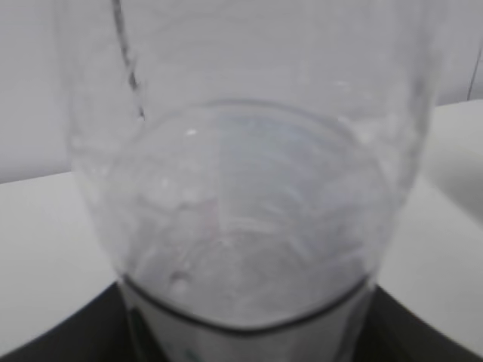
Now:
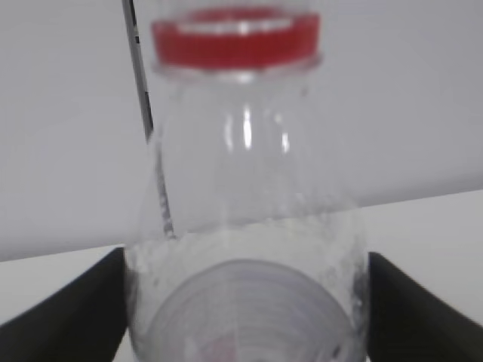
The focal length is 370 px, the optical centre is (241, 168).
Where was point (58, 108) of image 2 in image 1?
[35, 33]
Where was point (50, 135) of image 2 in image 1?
[30, 60]
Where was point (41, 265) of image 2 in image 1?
[34, 185]
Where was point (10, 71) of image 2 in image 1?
out of view
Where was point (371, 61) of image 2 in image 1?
out of view
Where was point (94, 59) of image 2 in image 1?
out of view
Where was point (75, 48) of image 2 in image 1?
out of view
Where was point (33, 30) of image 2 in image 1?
out of view
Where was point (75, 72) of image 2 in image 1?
out of view
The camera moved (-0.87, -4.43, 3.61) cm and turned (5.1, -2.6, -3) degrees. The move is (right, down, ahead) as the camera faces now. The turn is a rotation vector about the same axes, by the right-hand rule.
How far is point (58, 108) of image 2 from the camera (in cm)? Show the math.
Same point in image 1: (35, 33)
Lens distortion: small
With the camera's turn undone = (35, 33) rotated by (-5.1, 2.6, 3) degrees = (68, 62)
Disparity in y = 62 − 108 = -46 px
Pixels from centre = 62 − 168 = -106 px
Depth = (focal length × move down − pixels from centre × move ahead) / disparity = (370 × (-4.43) − (-106) × 3.61) / (-46) = (-1639.1 − (-382.66)) / (-46) = -1256.44 / (-46) = 27.3 cm
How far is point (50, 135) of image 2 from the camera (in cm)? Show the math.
Same point in image 1: (30, 60)
Lens distortion: small
With the camera's turn undone = (30, 60) rotated by (-5.1, 2.6, 3) degrees = (61, 87)
Disparity in y = 87 − 135 = -48 px
Pixels from centre = 87 − 168 = -81 px
Depth = (focal length × move down − pixels from centre × move ahead) / disparity = (370 × (-4.43) − (-81) × 3.61) / (-48) = (-1639.1 − (-292.41)) / (-48) = -1346.69 / (-48) = 28.1 cm
